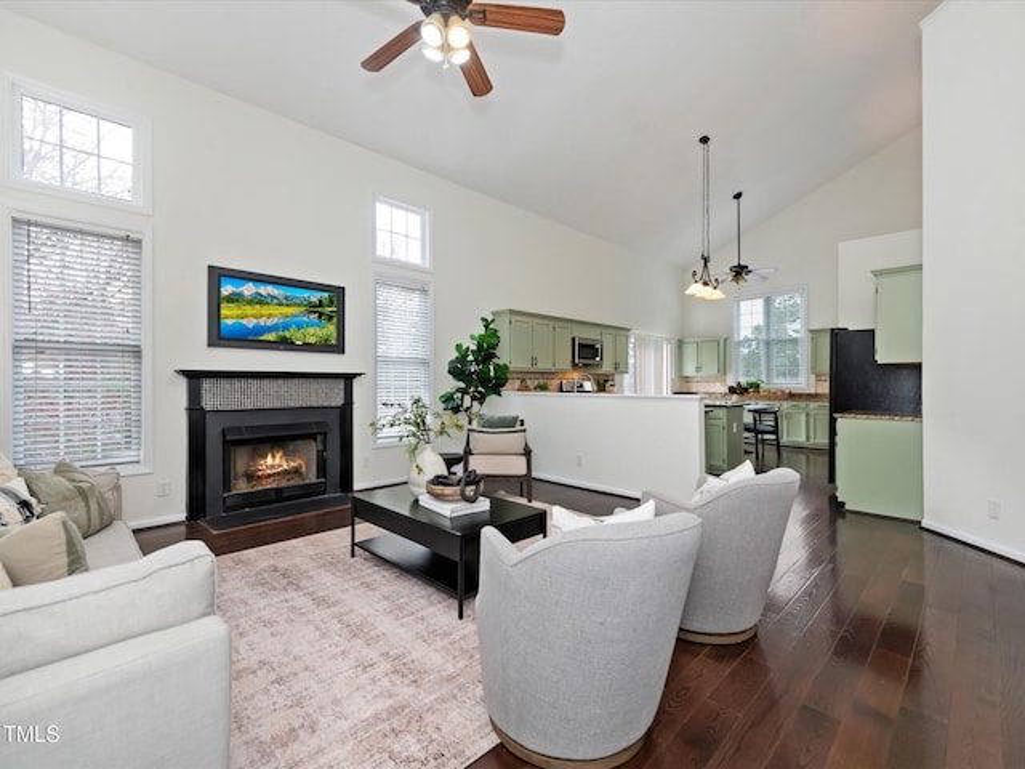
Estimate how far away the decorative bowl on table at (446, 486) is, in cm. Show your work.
Edge pixels: (425, 488), (460, 488)
Real size ≈ 21.8 cm
Size in the image = 460 − 425 = 35 px
Focal length ≈ 490 px
Depth = focal length × real size ÷ size in the image = 490 × 21.8 ÷ 35 = 305.2 cm
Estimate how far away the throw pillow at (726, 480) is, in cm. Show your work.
Edge pixels: (693, 496), (755, 470)
Real size ≈ 33.0 cm
Size in the image = √((755 − 693)² + (496 − 470)²) = 67 px
Depth = focal length × real size ÷ size in the image = 490 × 33.0 ÷ 67 = 241.3 cm
